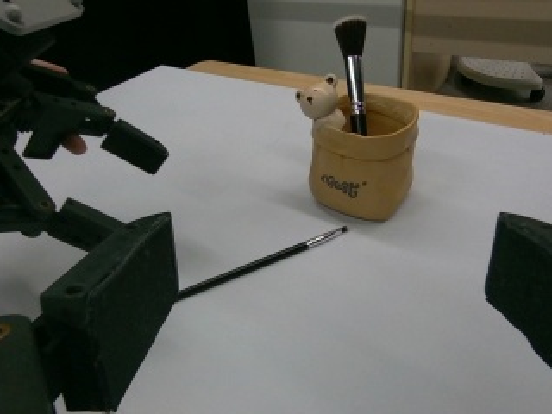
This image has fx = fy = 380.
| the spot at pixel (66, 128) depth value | 0.238 metres |
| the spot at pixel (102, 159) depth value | 0.438 metres |
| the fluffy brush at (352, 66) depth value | 0.286 metres |
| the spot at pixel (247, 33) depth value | 1.689 metres |
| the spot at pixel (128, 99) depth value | 0.578 metres |
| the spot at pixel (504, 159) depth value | 0.331 metres |
